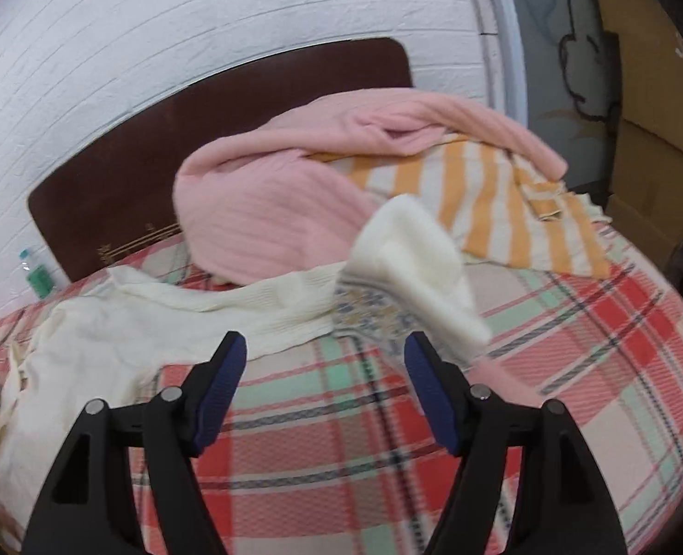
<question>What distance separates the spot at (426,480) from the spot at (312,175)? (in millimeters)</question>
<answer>268 millimeters</answer>
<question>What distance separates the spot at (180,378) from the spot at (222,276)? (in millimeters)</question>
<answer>120 millimeters</answer>
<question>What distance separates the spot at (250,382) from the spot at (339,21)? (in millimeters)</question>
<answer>529 millimeters</answer>
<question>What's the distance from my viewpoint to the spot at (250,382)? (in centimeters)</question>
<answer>It's roughly 21.8 centimeters from the lens.</answer>
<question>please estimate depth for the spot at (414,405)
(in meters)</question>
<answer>It's about 0.178 meters away.</answer>
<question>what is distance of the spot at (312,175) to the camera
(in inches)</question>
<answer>Roughly 10.4 inches from the viewpoint.</answer>
